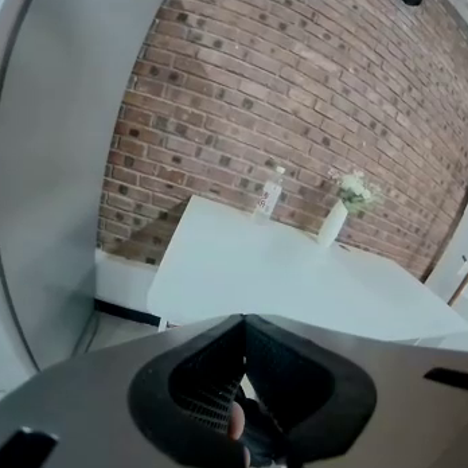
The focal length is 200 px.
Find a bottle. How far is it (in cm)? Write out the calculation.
Position in the image: (272, 190)
Endpoints: (259, 221), (281, 167)
Apparent size = sqrt((281 - 259)**2 + (221 - 167)**2) = 58 px
Real size ~ 20.9 cm
Depth = focal length * real size / apparent size = 200 * 20.9 / 58 = 72.1 cm
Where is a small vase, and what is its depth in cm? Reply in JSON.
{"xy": [335, 221], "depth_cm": 76.0}
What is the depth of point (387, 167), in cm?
88.5
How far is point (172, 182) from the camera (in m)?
0.766
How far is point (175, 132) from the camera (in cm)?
70.1
